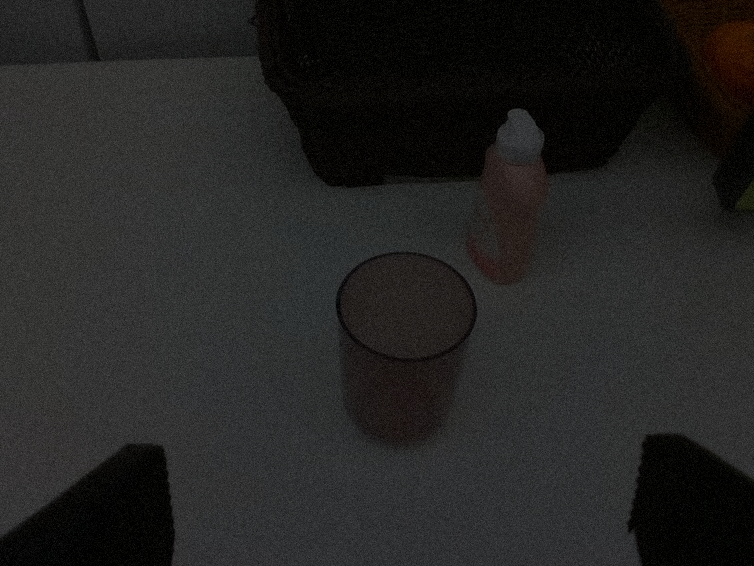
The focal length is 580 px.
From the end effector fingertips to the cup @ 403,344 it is 24.6cm.
